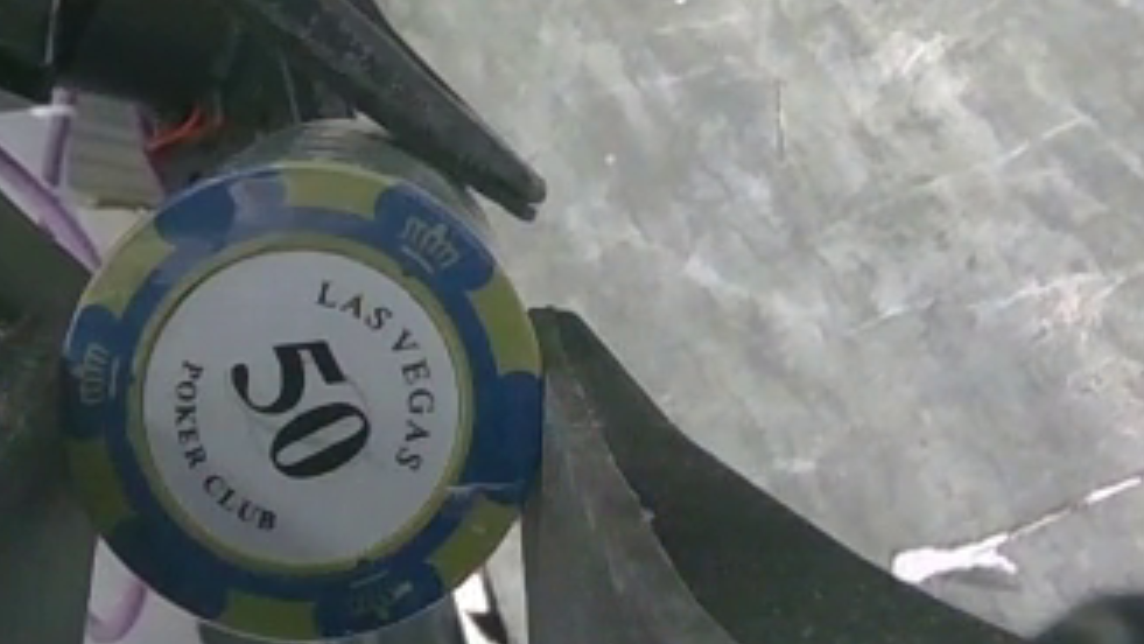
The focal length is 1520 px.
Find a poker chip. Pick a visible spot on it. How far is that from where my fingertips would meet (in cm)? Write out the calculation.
Where the fingertips would meet: at (314, 334), depth ≈ 14.9 cm
Poker chip: at (299, 421), depth ≈ 12.4 cm
Forward = object depth − fingertip depth = 12.4 − 14.9 = -2.5 cm
Right of the fingertips ≈ 0.0 cm
Down from the fingertips ≈ 0.4 cm
Straight-line distance = √(forward² + right² + down²) = √((-2.5)² + 0.0² + 0.4²) = 2.5 cm
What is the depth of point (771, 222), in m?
0.353
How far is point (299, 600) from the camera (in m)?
0.125
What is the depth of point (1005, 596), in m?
0.298
